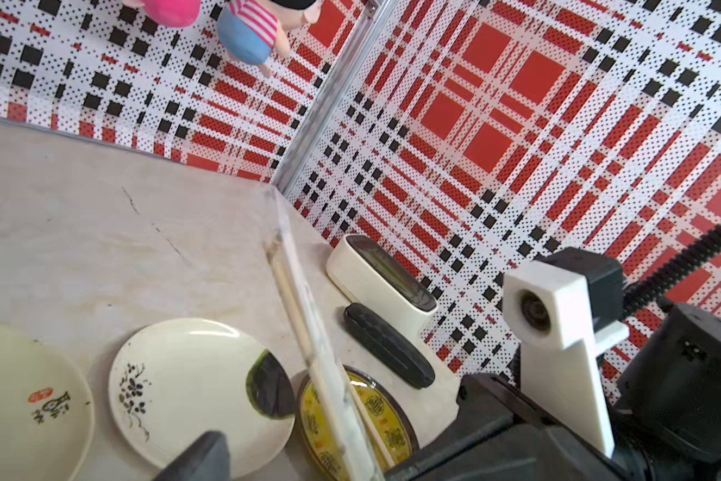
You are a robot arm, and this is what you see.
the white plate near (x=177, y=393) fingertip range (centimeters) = 27.0
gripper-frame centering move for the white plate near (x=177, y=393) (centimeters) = left 16.6, then down 15.0
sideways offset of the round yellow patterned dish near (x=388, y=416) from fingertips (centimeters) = right 0.9
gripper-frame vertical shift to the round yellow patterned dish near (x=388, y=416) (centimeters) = down 27.4
